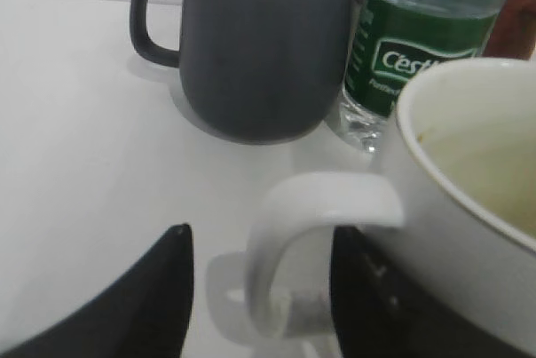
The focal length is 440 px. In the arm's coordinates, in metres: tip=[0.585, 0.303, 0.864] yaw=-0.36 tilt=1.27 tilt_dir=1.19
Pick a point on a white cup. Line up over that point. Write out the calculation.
White cup: pixel (464, 208)
Spot straight below the gripper: (249, 333)
Error right in the image ≈ 0.035 m
Error up in the image ≈ -0.018 m, ignoring height (the point only appears above the landing spot because of the viewpoint)
Image right, in the arm's axes = (cos(yaw), sin(yaw)) = (cos(-0.36), sin(-0.36)) = (0.936, -0.352)
Image up, in the arm's axes = (-sin(yaw), cos(yaw)) = (0.352, 0.936)
Move = error right × image right + error up × image up = 0.035 × (0.936, -0.352) + (-0.018) × (0.352, 0.936) = (0.026, -0.029) m
New position = tip + move = (0.585, 0.303) + (0.026, -0.029) = (0.611, 0.274) m
Distance to move = √(0.026² + (-0.029)²) = 0.039 m
Lined up to begin with (within 0.02 m)? 0.039 ≥ 0.02, so no
